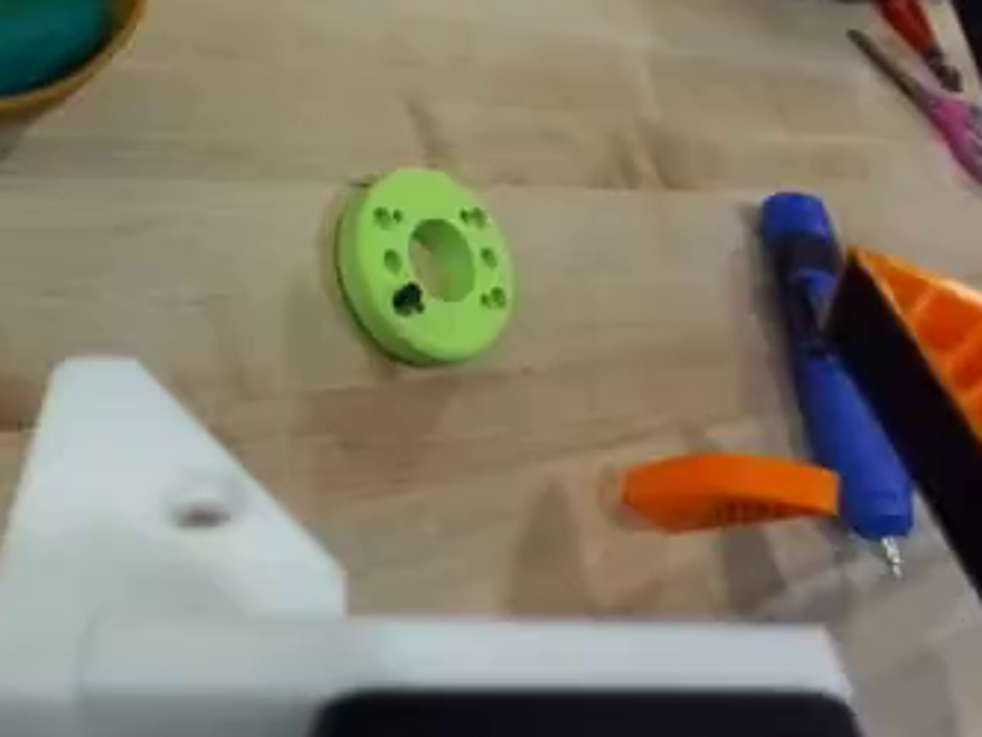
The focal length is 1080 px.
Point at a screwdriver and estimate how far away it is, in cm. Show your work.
Pixel: (871, 495)
Opposite edges: (778, 194), (893, 573)
Size in the image = √((893 − 778)² + (573 − 194)²) = 396 px
Actual size ≈ 23.3 cm
Depth = focal length × actual size / size in the image = 1080 × 23.3 / 396 = 63.5 cm
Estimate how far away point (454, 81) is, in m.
0.55
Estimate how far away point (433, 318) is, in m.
0.46
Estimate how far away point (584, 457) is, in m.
0.51
